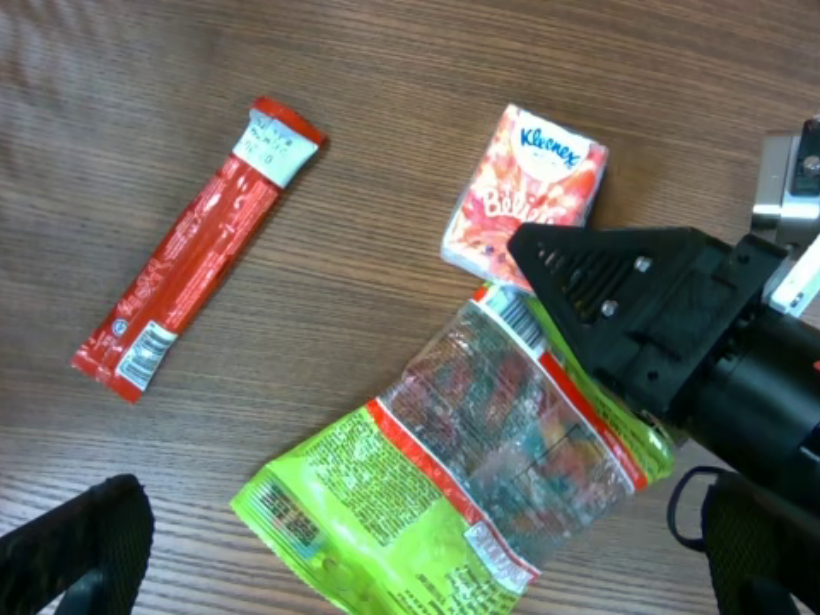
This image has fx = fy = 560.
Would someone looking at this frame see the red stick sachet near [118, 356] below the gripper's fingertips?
No.
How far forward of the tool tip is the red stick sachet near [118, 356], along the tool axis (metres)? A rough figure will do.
About 0.15 m, forward only.
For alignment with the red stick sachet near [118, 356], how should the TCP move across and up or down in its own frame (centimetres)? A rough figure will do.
Move the gripper 14 cm left and 6 cm down.
